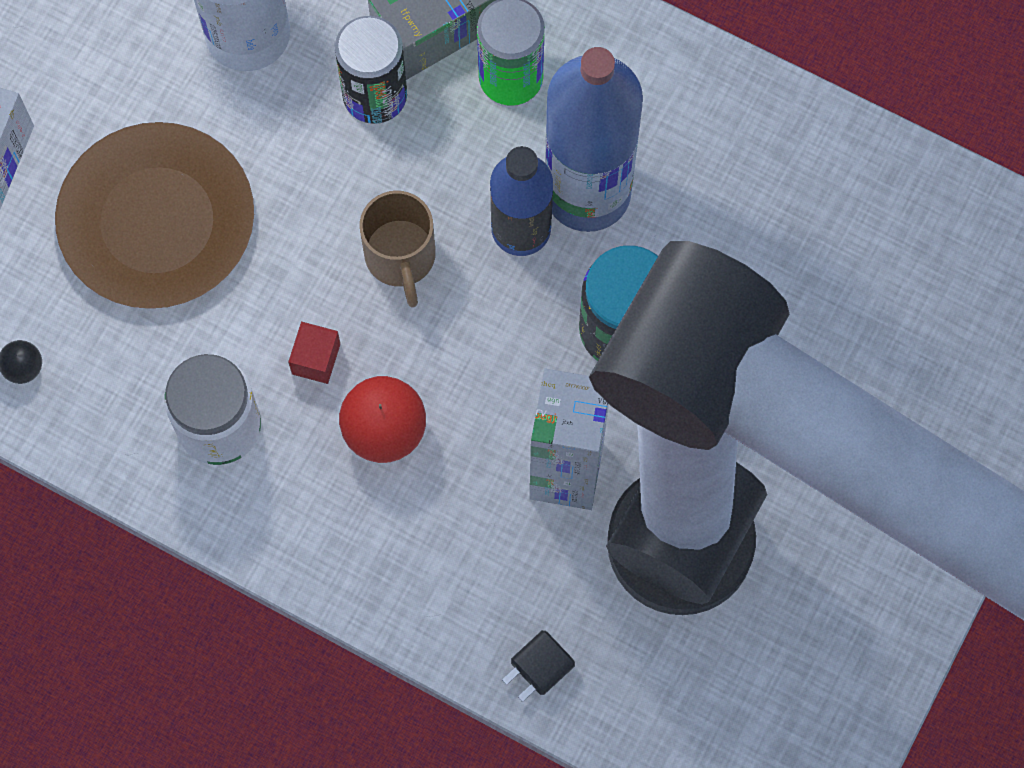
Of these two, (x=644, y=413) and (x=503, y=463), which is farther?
(x=503, y=463)

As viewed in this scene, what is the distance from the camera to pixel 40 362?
94.85 inches

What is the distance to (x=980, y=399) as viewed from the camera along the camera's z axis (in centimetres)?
242.5

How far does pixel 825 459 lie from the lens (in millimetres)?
1811

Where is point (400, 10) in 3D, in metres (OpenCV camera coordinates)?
(-0.111, -0.372, 2.464)

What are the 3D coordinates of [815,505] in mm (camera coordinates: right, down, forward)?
(294, 118, 2393)

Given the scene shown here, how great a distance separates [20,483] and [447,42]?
1078 millimetres

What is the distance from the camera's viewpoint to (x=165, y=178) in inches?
97.97

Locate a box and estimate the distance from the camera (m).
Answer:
(567,440), 2.192 m

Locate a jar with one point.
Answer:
[212, 409]

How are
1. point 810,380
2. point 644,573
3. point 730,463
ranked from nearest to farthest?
point 810,380 → point 730,463 → point 644,573

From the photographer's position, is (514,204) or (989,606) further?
(989,606)

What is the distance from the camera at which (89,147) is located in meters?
2.50

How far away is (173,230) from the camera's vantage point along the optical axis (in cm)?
247.2

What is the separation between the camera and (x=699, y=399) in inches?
70.12

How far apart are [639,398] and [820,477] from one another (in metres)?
0.15

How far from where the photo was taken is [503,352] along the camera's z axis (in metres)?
2.44

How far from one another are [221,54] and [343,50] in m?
0.17

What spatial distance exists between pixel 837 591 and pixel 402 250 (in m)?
0.55
